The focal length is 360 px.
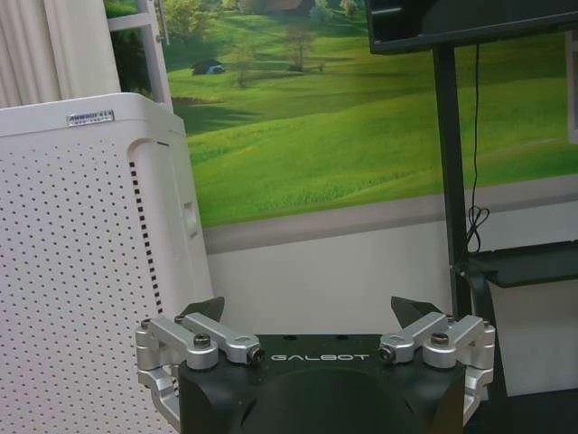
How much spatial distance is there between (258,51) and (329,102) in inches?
9.75

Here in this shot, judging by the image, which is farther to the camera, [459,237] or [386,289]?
[386,289]

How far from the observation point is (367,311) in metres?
1.14

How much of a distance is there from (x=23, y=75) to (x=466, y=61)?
1178 mm

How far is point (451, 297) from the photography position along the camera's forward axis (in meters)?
1.14

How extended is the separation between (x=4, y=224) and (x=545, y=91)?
1.34 metres

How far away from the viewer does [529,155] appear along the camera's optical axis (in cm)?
106.5

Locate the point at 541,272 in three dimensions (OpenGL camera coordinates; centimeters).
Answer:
(61.8, -12.4, -86.5)

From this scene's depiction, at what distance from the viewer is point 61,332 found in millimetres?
567

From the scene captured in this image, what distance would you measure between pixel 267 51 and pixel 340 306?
80.4cm

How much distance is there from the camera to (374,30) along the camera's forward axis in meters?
0.79

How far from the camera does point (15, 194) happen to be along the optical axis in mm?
530

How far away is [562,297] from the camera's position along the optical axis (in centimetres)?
114.3

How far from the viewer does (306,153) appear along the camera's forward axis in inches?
41.71

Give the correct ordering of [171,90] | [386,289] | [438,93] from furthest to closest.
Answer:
[386,289], [171,90], [438,93]

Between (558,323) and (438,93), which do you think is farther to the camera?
(558,323)

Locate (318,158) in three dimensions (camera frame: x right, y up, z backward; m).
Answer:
(0.084, 0.189, -1.062)

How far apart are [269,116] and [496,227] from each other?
2.555 feet

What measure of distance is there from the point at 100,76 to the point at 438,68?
865 mm

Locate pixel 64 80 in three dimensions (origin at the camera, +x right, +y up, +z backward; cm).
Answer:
(-55.7, 34.8, -86.7)

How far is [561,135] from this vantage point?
3.462ft

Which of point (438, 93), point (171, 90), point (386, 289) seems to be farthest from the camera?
point (386, 289)

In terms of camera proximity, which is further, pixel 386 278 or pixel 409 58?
pixel 386 278
